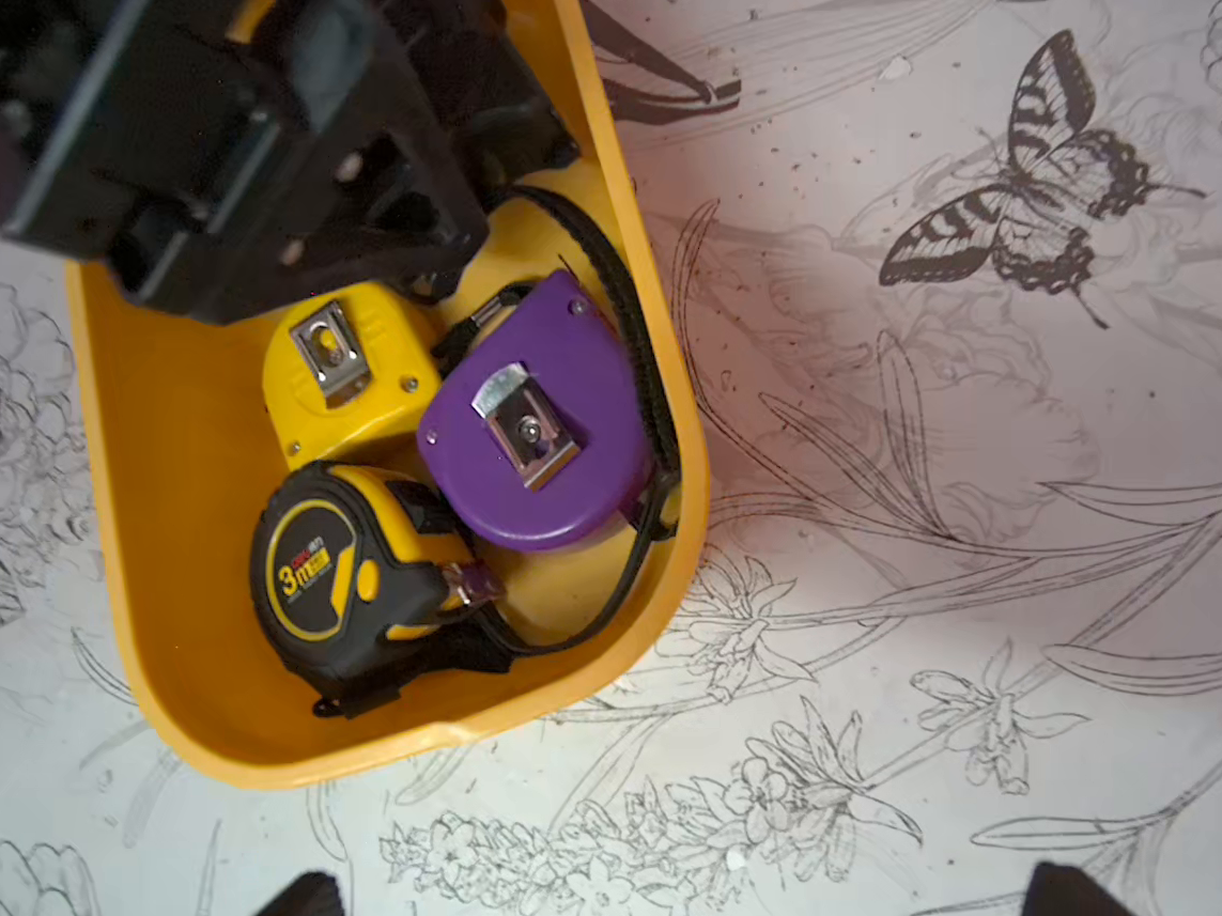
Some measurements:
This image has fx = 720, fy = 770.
the purple tape measure located at <536, 454> width across - 0.065 m.
the black tape measure located at <365, 565> physical width - 0.066 m.
measured distance the black tape measure located at <365, 565> to the shallow mustard-yellow plastic storage box located at <186, 464> - 0.069 m.
